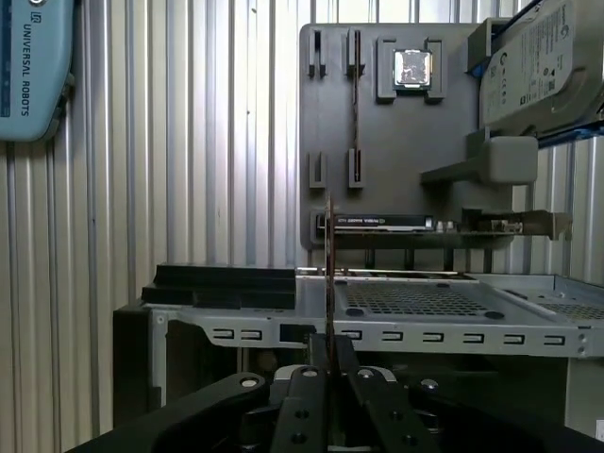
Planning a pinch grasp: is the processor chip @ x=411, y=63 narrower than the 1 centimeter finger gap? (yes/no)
No.
